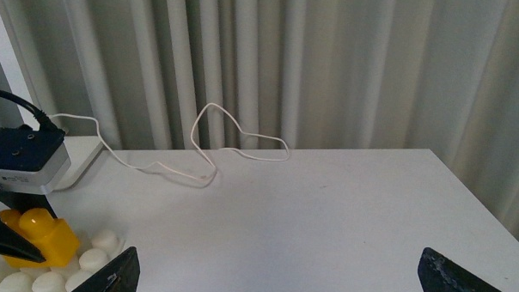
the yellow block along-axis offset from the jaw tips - 15 centimetres
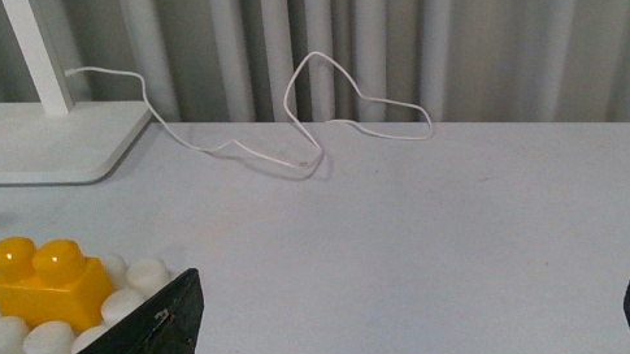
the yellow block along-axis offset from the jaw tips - 15 centimetres
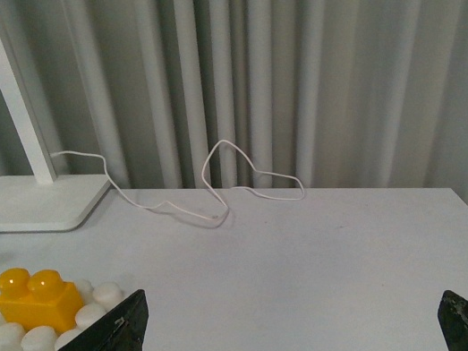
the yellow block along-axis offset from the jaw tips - 14 centimetres
